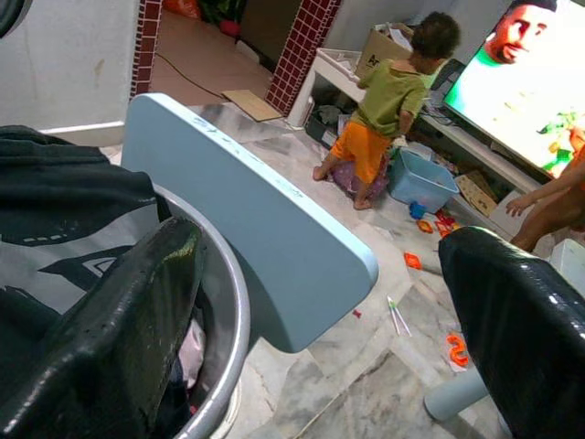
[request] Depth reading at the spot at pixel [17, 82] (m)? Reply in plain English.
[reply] I'd say 1.004m.
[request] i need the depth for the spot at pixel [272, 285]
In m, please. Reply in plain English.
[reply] Maybe 0.446m.
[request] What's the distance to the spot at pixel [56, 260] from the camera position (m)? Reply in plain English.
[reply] Maybe 0.289m.
